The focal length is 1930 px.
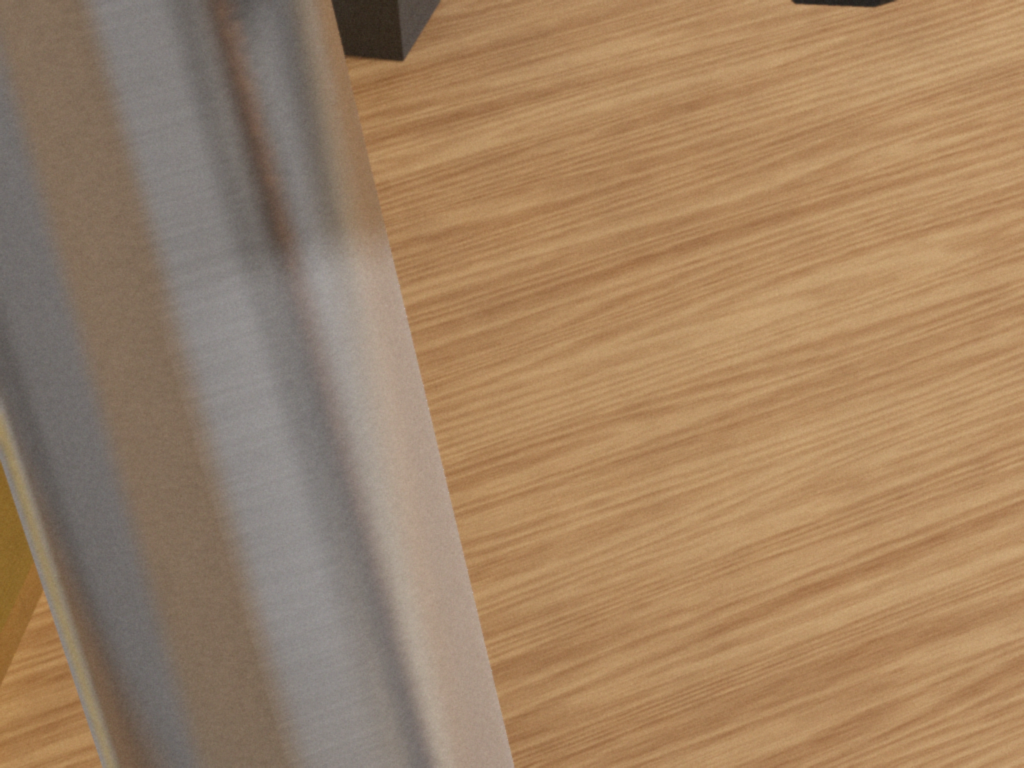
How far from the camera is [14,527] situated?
2.083 ft

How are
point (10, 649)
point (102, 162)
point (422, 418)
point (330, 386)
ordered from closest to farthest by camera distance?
point (102, 162)
point (330, 386)
point (422, 418)
point (10, 649)

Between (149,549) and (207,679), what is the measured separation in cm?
2.2

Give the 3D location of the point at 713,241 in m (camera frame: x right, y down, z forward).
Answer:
(0.079, -0.056, 0.757)

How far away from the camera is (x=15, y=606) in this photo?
610 mm

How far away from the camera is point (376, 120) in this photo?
834mm

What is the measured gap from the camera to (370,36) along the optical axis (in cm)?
86.5

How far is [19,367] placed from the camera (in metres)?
0.268

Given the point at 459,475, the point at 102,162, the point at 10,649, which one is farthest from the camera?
the point at 459,475

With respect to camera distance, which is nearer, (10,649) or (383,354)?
(383,354)

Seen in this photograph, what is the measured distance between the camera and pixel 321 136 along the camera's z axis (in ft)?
0.874

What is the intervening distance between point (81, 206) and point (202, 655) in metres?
0.068

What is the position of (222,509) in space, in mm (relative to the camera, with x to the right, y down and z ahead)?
(-40, 17, 269)

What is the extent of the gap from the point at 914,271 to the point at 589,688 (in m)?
0.239

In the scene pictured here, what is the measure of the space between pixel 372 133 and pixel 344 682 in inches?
22.26

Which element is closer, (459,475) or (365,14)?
(459,475)

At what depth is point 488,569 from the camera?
63.0 centimetres

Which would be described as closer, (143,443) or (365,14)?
(143,443)

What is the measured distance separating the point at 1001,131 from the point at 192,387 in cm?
60.5

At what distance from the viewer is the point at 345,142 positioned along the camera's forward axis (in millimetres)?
273

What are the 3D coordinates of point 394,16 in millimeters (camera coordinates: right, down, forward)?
(-52, -163, 854)

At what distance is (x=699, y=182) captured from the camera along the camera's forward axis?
0.788 m

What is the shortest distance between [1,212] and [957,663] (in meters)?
0.406
